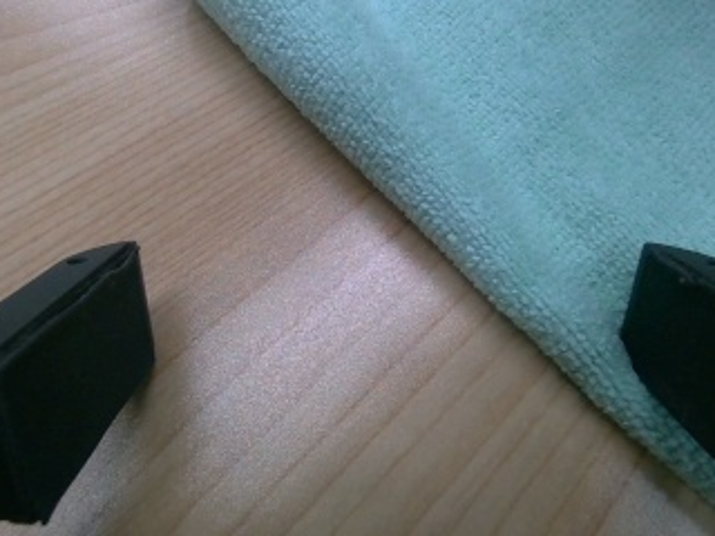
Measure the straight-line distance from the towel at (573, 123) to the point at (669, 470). ~7.1 centimeters
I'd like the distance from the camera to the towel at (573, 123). ~10.5 centimeters
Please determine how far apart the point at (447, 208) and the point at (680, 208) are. ~4.9 centimeters
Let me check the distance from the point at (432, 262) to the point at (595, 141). ~4.4 centimeters
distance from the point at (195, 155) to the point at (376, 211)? ~4.5 centimeters
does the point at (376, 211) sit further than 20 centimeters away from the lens no
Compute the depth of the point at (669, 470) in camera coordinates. ~8.8 centimeters
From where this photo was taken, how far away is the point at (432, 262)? ~10.5 centimeters
